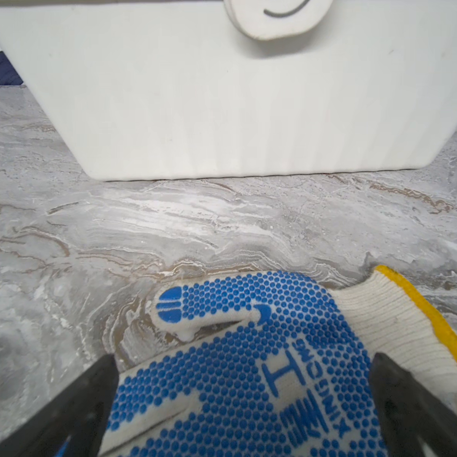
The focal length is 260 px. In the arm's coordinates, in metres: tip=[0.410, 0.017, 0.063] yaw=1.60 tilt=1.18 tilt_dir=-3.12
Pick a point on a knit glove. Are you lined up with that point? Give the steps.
Knit glove: at (247, 317)
Where the gripper would land if lowered vertically: (247, 395)
Error right in the picture ~ -0.001 m
Error up in the picture ~ 0.038 m
Picture right, in the arm's axes = (cos(yaw), sin(yaw)) = (cos(1.60), sin(1.60)) = (-0.029, 1.000)
Picture up, in the arm's axes = (-sin(yaw), cos(yaw)) = (-1.000, -0.029)
Move = error right * picture right + error up * picture up = -0.001 * (-0.029, 1.000) + 0.038 * (-1.000, -0.029) = (-0.038, -0.002) m
Goal = tip + move = (0.410, 0.017) + (-0.038, -0.002) = (0.372, 0.015) m
Length of the move = sqrt((-0.038)**2 + (-0.002)**2) = 0.038 m
Lined up (within 0.02 m)? 0.038 >= 0.02, so no
